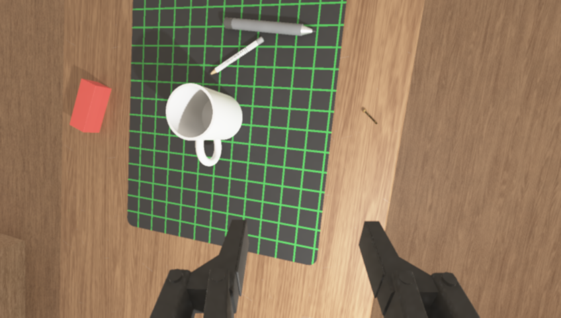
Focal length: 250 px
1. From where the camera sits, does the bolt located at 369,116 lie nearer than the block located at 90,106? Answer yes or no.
yes
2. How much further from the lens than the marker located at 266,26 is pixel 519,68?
0.677m
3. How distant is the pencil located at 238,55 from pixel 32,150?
2.194m
